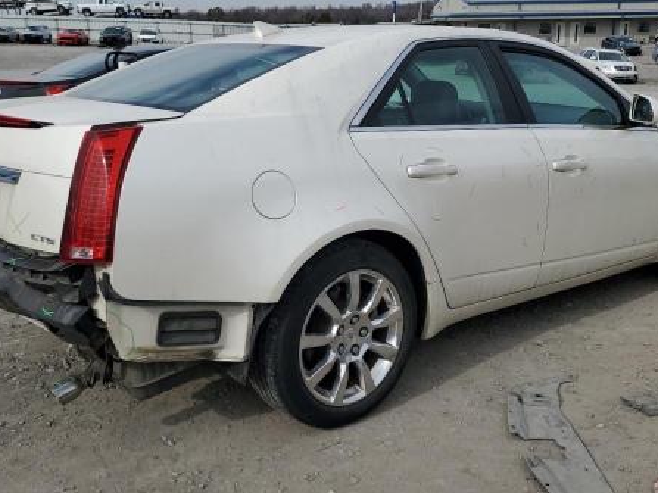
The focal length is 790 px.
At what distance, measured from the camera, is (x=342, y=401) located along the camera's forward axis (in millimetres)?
3346

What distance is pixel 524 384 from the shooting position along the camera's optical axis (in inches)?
150

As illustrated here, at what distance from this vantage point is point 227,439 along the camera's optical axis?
332 centimetres

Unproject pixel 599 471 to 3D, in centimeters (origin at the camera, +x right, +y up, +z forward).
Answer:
(105, -87, 306)

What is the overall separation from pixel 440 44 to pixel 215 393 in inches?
77.9

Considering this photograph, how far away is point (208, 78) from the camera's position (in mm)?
3371

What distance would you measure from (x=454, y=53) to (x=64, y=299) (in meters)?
2.17

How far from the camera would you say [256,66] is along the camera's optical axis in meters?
3.38

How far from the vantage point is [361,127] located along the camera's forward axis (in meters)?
3.32

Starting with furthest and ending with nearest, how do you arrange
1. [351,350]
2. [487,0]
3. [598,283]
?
[487,0] > [598,283] > [351,350]

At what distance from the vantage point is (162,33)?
6622 centimetres

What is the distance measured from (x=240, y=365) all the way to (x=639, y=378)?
6.64ft

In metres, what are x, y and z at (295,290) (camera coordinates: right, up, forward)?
(-0.13, -0.17, 3.07)

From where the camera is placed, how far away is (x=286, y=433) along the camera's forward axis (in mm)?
3364

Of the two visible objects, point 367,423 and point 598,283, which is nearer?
point 367,423

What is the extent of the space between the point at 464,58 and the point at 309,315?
160 centimetres

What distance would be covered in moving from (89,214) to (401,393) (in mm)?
1724

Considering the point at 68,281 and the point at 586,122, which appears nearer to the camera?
the point at 68,281

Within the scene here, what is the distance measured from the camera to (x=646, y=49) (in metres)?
67.1

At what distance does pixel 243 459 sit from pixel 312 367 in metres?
0.46

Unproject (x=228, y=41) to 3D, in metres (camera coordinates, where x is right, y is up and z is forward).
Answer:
(-0.52, 1.06, 4.03)

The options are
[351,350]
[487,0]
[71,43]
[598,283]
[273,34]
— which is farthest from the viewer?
[487,0]
